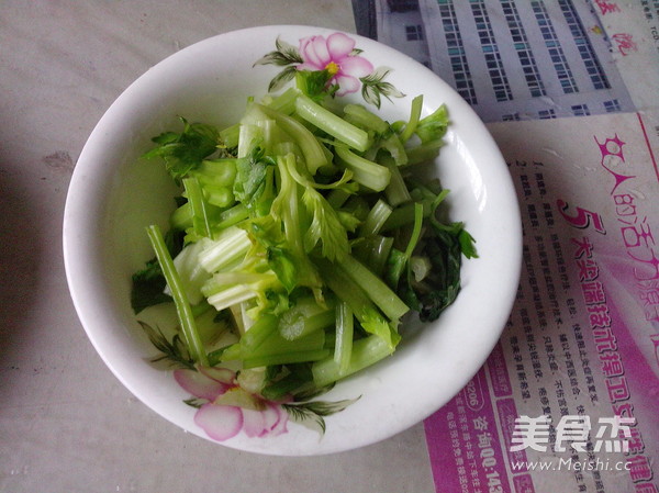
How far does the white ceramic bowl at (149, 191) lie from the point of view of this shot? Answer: 291 millimeters
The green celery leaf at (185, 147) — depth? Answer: 281 millimeters
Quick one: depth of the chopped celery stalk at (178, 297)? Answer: 271 millimeters
